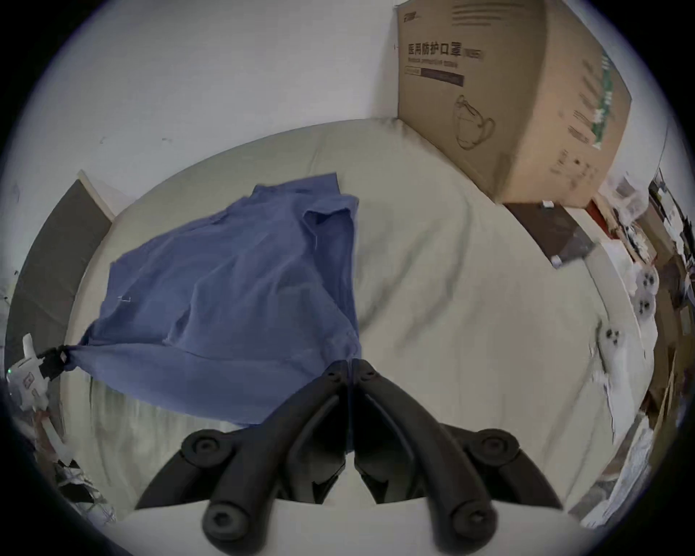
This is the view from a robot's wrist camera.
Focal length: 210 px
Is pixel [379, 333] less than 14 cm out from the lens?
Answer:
No.
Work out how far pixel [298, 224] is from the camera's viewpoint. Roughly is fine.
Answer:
29 cm.
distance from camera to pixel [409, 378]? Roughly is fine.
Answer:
18 cm.
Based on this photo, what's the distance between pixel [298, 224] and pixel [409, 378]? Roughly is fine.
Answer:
24 cm.
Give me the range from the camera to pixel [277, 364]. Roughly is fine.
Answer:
18 cm.
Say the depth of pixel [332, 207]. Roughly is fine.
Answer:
30 cm.
